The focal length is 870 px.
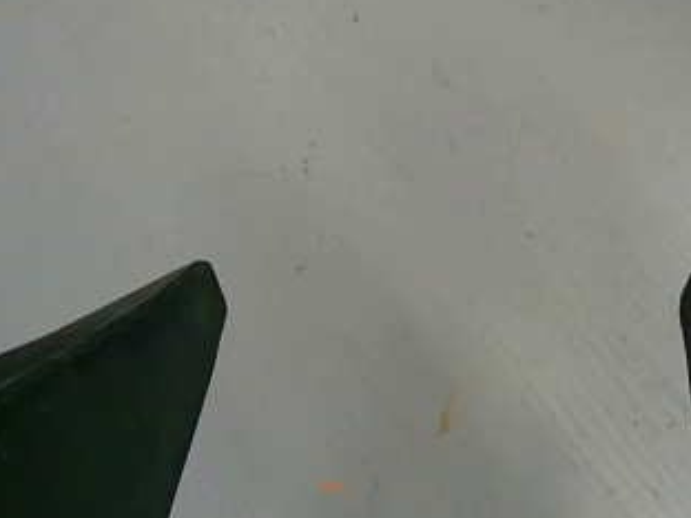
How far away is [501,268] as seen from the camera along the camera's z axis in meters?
0.266

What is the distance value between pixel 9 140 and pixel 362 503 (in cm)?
16.3

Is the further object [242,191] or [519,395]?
[242,191]

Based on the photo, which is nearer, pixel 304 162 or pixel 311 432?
pixel 311 432

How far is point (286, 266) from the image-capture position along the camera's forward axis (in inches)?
10.84

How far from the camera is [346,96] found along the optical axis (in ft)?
0.948

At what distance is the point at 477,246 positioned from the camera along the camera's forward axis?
0.269 meters

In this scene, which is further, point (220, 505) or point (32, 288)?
point (32, 288)

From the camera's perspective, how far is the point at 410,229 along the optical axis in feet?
0.897

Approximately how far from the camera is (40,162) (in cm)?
29.6

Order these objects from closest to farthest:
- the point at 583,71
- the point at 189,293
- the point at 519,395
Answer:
the point at 189,293 < the point at 519,395 < the point at 583,71

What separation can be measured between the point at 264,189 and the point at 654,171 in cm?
12.5

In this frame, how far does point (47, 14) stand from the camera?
311mm

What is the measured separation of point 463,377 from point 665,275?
7.0 centimetres

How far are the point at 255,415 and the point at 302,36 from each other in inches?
4.95

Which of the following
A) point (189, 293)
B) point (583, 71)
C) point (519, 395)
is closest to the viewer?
point (189, 293)

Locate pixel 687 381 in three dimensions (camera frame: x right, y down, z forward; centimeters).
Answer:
(10.2, 3.7, 24.9)

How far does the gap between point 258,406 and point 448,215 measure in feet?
0.265

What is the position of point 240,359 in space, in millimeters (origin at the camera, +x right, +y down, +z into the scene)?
(-30, 30, 270)

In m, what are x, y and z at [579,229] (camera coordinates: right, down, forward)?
(0.073, -0.009, 0.266)

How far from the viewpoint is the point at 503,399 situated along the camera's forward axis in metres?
0.256

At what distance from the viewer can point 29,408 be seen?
9.6 centimetres

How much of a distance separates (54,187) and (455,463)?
154 mm
